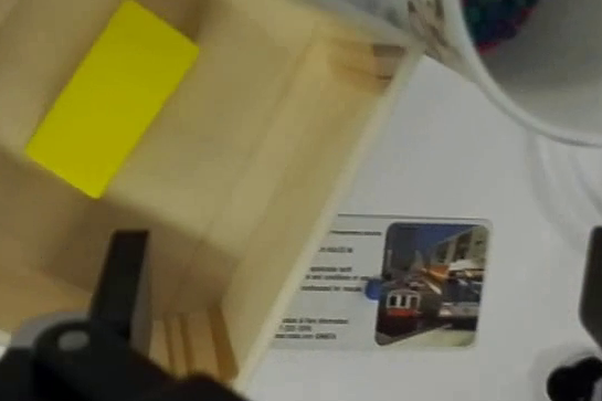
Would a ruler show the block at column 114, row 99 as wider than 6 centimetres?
No.
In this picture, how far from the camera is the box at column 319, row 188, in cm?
25.2 centimetres.
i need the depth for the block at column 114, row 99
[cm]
25.7 centimetres.
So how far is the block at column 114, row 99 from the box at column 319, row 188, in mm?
71 millimetres.
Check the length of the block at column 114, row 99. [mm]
61 millimetres.
